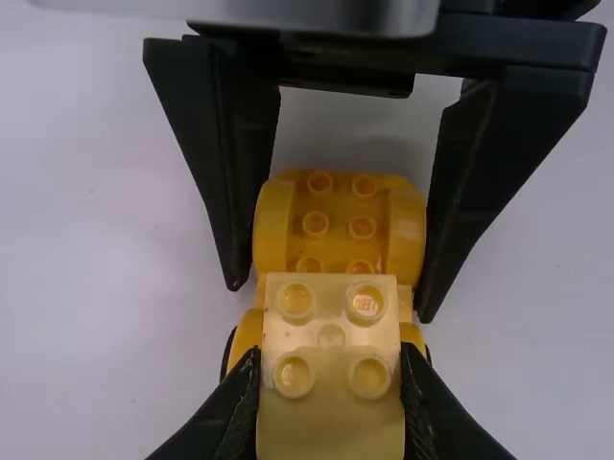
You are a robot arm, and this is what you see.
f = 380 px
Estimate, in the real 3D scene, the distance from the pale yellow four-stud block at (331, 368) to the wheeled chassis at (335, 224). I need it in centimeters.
Roughly 4.9 centimetres.
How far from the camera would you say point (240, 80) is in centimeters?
Roughly 10.6 centimetres.
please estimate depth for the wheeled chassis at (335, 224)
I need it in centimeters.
Roughly 12.1 centimetres.
